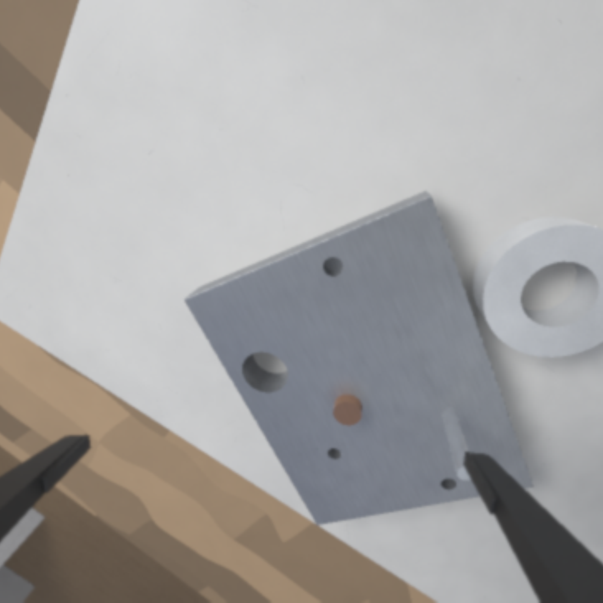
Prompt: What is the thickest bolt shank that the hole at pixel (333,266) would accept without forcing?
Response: 1.0 cm.

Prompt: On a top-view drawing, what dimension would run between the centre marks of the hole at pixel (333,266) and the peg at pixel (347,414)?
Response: 8.2 cm.

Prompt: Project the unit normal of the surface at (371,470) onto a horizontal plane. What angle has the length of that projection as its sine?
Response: 0°.

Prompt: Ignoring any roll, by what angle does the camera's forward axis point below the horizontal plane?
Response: 65°.

